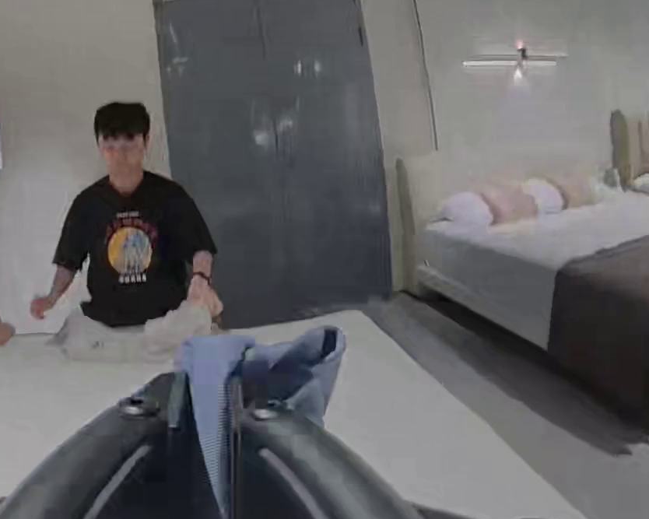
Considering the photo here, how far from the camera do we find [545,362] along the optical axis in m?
1.85

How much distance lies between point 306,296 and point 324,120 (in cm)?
120.9

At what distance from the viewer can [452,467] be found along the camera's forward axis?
2.259ft

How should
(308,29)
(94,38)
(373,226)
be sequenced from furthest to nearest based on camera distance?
(373,226) → (308,29) → (94,38)

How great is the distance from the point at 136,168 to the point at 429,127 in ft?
7.50

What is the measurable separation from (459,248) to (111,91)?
93.05 inches

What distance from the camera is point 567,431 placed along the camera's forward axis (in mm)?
1417

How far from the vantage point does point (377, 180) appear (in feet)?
10.05

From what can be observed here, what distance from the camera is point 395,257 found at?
3203 mm

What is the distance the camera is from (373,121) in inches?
117.06

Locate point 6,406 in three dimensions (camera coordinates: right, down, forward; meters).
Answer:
(-0.724, 0.389, 0.838)

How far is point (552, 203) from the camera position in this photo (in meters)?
2.77

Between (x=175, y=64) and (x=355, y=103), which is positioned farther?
(x=355, y=103)

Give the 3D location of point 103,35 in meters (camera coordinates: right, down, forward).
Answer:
(-1.404, -1.459, 2.367)

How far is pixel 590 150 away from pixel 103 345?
396.4 cm

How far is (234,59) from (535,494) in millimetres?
2793

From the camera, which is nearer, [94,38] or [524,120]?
[94,38]

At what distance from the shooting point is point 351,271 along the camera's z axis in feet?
10.34

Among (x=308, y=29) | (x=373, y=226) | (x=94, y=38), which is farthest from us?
(x=373, y=226)

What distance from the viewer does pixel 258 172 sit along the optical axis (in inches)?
111.61

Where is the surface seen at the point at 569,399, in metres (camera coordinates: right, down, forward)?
(1.004, 0.581, 1.610)

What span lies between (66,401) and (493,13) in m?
3.71

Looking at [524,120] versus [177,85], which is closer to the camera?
[177,85]
